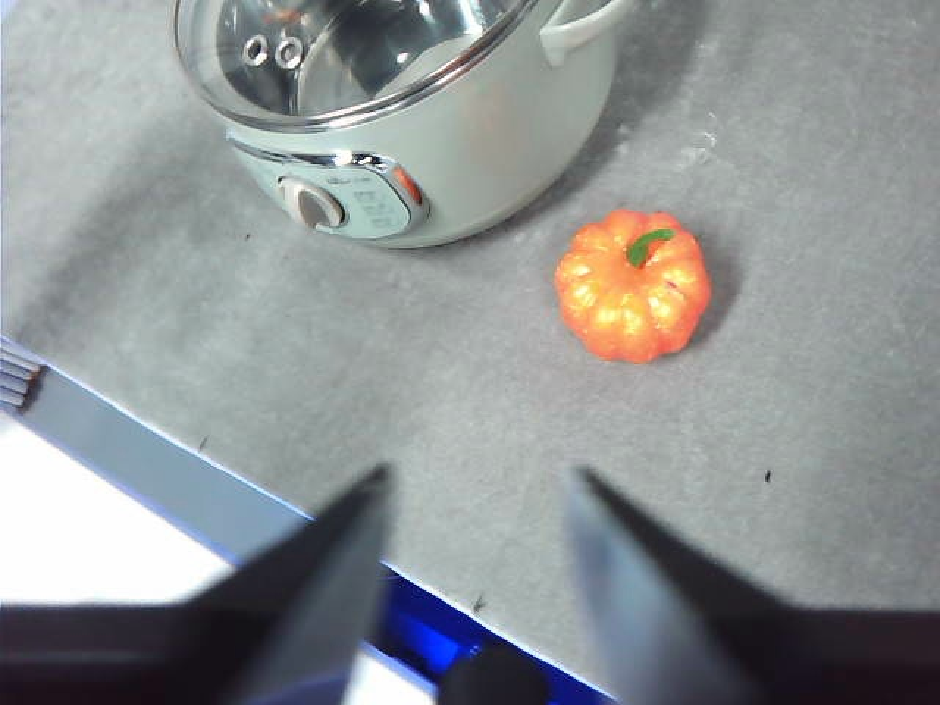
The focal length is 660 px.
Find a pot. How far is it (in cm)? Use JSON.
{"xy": [400, 124], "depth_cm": 32.1}
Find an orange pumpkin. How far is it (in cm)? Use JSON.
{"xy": [632, 278], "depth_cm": 33.9}
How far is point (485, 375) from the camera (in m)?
0.40
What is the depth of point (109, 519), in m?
0.45
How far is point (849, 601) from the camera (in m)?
0.30
